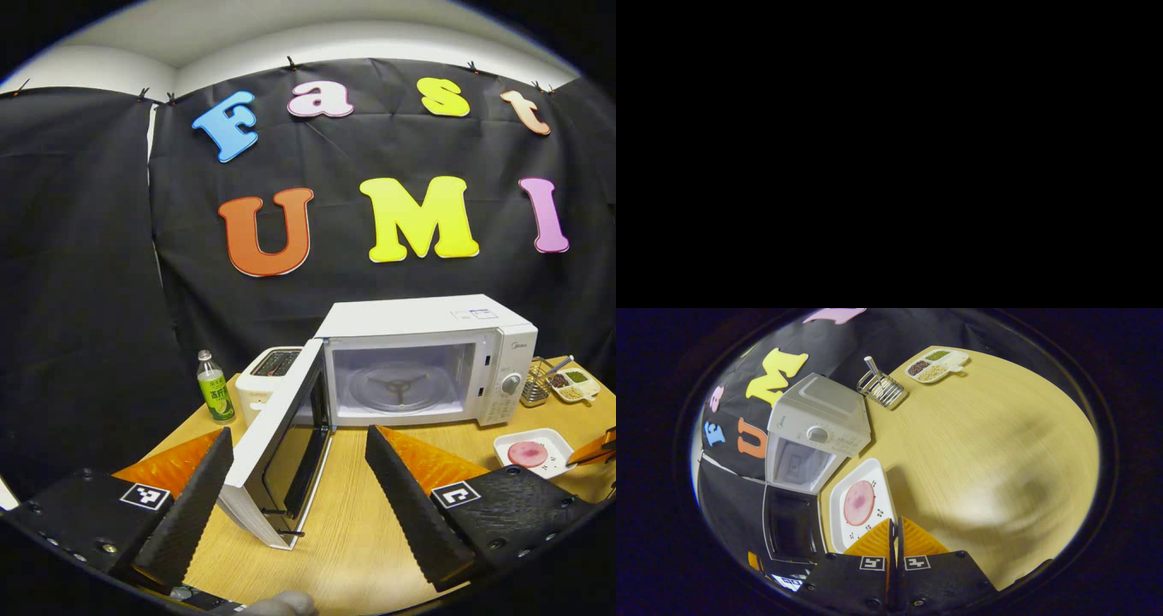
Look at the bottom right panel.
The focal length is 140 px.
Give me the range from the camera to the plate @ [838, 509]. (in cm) 25.5 centimetres
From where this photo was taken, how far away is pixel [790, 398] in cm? 17.3 centimetres
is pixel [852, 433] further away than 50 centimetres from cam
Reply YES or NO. NO
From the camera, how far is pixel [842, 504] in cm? 25.5 centimetres
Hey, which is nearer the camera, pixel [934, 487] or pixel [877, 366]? pixel [934, 487]
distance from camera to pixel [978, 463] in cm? 15.3 centimetres
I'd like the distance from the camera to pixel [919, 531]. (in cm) 10.7 centimetres
